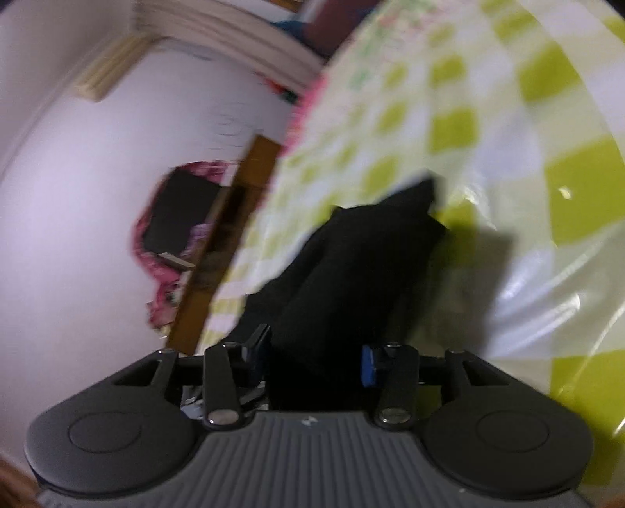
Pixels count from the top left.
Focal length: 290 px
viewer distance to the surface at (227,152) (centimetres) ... 209.5
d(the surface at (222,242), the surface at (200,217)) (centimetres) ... 32.0
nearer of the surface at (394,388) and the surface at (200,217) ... surface at (394,388)
